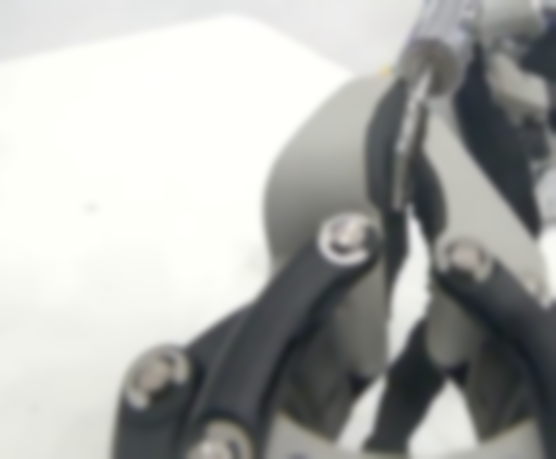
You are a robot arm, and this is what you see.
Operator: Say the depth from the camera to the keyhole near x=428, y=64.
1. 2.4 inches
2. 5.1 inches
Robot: 2. 5.1 inches
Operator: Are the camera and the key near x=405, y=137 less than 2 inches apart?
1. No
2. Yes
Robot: 1. No
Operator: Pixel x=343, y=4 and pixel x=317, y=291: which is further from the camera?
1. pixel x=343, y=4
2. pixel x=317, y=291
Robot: 1. pixel x=343, y=4
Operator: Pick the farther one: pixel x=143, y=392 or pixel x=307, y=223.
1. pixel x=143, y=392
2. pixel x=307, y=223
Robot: 2. pixel x=307, y=223
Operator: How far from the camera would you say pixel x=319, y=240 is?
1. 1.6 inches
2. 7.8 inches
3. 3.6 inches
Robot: 3. 3.6 inches
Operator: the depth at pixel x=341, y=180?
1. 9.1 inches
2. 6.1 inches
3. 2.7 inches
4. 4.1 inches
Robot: 4. 4.1 inches
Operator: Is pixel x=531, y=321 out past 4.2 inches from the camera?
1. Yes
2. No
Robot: 2. No
